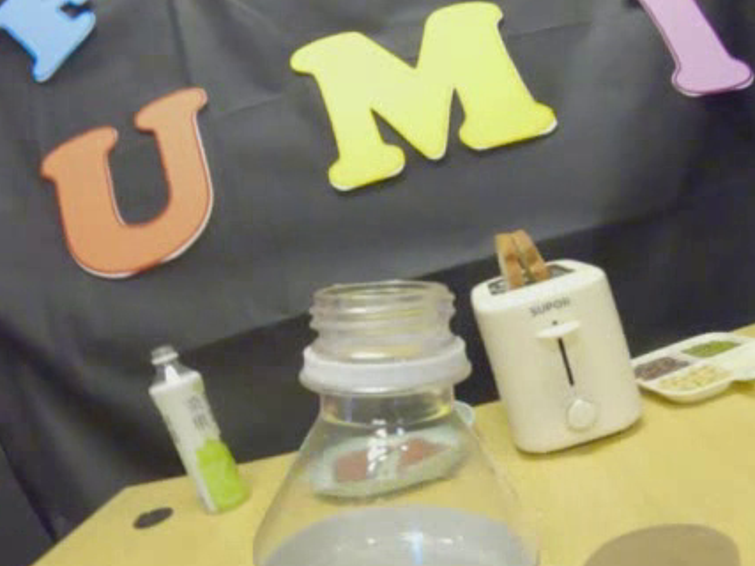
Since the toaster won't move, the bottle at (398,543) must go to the right in the image to meet it.
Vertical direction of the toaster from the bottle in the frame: up
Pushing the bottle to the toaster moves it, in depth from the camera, farther
